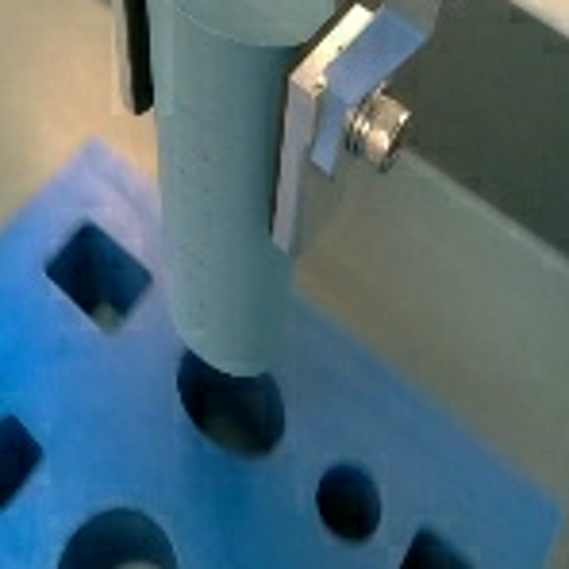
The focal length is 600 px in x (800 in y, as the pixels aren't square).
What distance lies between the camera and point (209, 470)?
0.214 m

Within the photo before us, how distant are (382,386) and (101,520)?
4.34 inches

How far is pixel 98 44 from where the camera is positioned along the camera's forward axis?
388 mm

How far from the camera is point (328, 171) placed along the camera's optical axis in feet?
0.386

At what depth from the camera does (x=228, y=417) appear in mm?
270

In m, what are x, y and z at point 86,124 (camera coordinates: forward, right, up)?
(0.353, -0.121, 0.074)

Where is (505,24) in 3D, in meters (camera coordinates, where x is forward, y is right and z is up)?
(0.294, 0.101, 0.091)

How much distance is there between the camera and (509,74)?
0.305 metres

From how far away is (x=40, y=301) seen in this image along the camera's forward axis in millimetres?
238

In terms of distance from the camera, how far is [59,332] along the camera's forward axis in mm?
232

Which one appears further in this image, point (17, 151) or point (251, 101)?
point (17, 151)

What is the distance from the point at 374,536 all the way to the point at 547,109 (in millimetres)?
182

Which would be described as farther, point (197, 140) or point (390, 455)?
point (390, 455)

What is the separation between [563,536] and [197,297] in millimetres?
191

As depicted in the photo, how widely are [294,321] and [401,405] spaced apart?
47 mm

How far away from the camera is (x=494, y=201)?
34.3 cm

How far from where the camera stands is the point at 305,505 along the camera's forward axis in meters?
0.212

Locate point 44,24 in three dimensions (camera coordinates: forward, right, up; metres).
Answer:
(0.394, -0.166, 0.136)

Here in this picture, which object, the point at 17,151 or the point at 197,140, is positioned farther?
the point at 17,151

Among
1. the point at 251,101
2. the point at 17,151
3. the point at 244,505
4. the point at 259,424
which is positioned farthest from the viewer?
the point at 17,151

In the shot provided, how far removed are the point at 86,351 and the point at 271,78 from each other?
14.5 cm

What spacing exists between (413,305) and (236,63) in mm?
217

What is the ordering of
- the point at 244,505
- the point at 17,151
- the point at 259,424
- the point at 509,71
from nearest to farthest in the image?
the point at 244,505 < the point at 259,424 < the point at 509,71 < the point at 17,151
